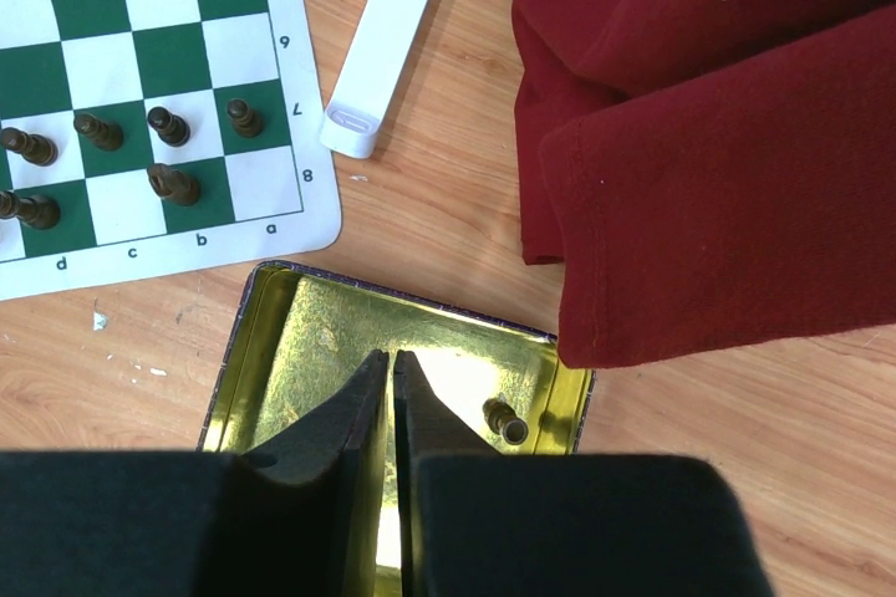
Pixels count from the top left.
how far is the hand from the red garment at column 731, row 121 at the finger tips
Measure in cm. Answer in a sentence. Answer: That's about 9.9 centimetres.
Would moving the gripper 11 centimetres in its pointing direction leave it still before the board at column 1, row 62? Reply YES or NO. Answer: YES
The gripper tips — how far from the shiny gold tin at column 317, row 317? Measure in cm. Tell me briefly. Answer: Something like 15.3 centimetres.
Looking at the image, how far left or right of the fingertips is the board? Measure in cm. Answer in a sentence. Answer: I'd say 21.1 centimetres to the left.
